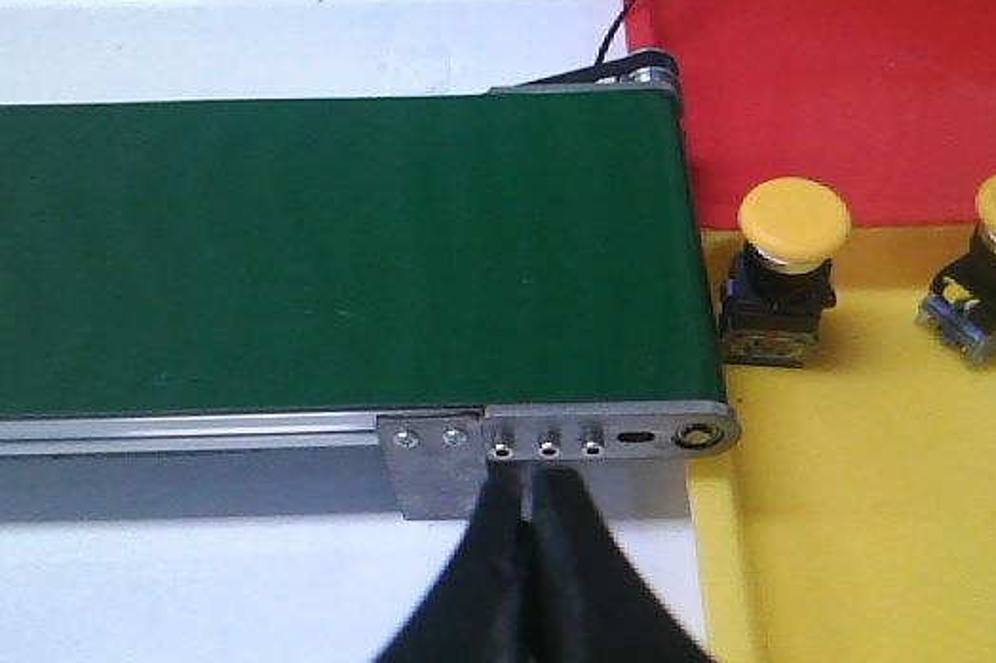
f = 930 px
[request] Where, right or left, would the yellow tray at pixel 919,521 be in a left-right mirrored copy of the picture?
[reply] Left.
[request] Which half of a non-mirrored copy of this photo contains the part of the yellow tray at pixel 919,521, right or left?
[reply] Right.
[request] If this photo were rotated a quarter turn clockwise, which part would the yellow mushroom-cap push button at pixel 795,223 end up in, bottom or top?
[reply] Bottom.
